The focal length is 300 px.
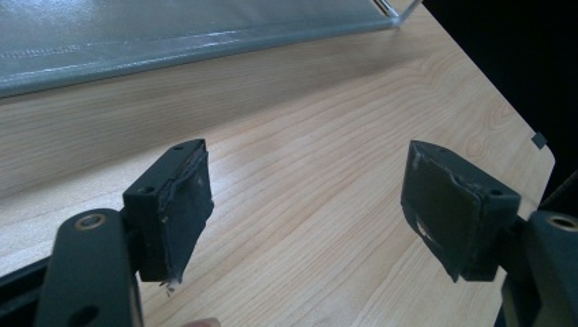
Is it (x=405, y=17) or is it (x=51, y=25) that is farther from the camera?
(x=405, y=17)

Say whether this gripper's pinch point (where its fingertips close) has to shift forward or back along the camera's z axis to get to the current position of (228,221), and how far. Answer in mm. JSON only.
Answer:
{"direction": "forward", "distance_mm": 68}

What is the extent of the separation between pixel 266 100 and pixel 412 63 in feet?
0.825

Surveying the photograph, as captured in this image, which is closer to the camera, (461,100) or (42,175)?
(42,175)

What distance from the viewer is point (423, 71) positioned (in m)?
0.393

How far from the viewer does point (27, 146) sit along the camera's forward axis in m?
0.147

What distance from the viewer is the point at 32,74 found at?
0.160 m

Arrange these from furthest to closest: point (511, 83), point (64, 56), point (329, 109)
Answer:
point (511, 83)
point (329, 109)
point (64, 56)

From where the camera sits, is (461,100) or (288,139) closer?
(288,139)

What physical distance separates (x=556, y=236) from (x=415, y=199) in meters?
0.040

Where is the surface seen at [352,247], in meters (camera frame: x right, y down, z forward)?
(0.044, 0.059, 0.208)

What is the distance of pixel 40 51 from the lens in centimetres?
16.9

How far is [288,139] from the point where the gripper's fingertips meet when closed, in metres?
0.121

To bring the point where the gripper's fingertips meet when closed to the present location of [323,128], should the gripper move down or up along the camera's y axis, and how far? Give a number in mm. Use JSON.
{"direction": "up", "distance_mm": 25}

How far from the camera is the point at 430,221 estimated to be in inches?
3.53

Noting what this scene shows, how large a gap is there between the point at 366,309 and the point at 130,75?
8.49 inches

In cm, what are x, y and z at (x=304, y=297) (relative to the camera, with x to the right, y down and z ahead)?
(0.9, 8.0, 17.6)

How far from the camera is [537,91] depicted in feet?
1.698

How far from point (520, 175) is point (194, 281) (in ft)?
1.392

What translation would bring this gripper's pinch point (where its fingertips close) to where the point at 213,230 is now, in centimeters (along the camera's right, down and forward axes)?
(-4.8, 4.3, 6.2)

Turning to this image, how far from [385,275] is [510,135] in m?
0.360

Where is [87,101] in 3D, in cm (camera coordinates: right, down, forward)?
(-11.7, -3.6, 17.1)

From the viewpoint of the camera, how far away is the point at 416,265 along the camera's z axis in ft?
0.748

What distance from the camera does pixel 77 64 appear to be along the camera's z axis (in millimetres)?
175

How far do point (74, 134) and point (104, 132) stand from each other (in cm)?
1.4

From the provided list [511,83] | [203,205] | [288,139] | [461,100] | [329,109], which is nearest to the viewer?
[203,205]

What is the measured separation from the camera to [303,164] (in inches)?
8.78
